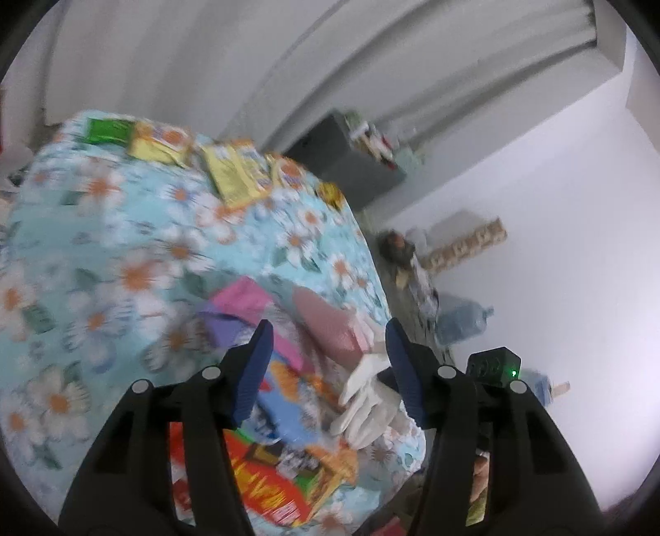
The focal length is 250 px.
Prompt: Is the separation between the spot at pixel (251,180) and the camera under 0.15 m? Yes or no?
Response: no

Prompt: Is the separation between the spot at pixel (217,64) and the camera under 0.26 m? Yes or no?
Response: no

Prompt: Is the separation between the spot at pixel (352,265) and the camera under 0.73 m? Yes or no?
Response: yes

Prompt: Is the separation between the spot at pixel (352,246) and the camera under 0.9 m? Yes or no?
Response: yes

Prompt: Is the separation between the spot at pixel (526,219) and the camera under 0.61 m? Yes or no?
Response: no

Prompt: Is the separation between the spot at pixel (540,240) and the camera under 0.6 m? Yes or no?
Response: no

